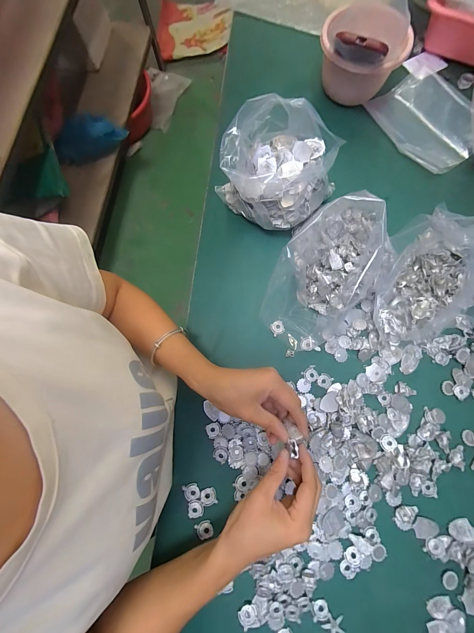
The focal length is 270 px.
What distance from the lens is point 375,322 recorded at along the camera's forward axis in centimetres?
40.3

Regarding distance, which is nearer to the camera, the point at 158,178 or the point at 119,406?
the point at 119,406

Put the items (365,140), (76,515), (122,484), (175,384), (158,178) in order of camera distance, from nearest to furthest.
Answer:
1. (76,515)
2. (122,484)
3. (175,384)
4. (365,140)
5. (158,178)

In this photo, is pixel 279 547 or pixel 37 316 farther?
pixel 279 547

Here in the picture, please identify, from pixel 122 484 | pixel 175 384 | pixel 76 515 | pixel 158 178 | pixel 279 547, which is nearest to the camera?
pixel 76 515

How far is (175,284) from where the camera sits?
120.2 centimetres

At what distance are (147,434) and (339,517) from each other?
11.67 inches

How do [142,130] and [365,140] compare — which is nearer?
[365,140]

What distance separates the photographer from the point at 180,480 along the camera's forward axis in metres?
0.37

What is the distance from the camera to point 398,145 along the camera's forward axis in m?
0.49

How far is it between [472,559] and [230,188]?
2.084 feet

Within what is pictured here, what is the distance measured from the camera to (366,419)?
1.259ft

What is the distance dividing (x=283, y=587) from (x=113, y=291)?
0.45 meters

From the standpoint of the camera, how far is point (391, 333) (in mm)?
394

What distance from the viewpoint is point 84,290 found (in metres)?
0.28

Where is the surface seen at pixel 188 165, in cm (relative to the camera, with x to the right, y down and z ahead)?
(-24.0, -74.2, 131.9)

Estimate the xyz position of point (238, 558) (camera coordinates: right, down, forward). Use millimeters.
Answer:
(1, 228, 251)

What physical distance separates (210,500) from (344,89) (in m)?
0.71

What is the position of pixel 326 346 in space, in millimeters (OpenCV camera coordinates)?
(140, 46, 416)

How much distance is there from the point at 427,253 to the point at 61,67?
1.63 metres

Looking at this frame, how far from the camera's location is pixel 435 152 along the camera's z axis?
49.4 centimetres

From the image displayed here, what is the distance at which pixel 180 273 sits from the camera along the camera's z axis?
46.83 inches

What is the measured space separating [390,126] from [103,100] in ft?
3.88
